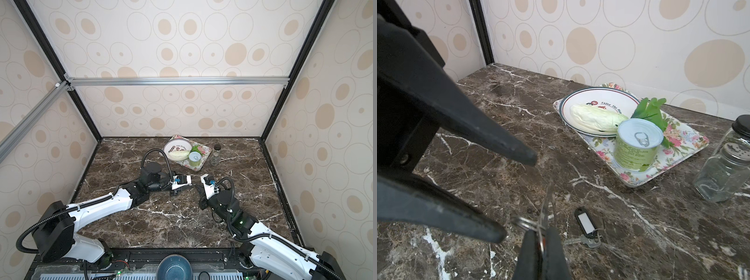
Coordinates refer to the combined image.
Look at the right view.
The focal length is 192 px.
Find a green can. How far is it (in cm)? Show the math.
Pixel: (639, 144)
Edge pixels: (626, 169), (645, 120)
Apparent size = √((645 − 626)² + (169 − 120)²) = 53 px
Actual size ≈ 9.3 cm
Distance = focal length × actual size / apparent size = 192 × 9.3 / 53 = 33.7 cm
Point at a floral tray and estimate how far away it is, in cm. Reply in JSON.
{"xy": [690, 144], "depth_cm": 39.4}
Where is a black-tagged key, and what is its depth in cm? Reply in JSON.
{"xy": [585, 225], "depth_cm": 29.5}
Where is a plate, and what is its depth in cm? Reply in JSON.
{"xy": [579, 98], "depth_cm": 52.9}
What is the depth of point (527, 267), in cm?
6.9
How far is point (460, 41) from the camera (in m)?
0.759
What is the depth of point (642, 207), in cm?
31.1
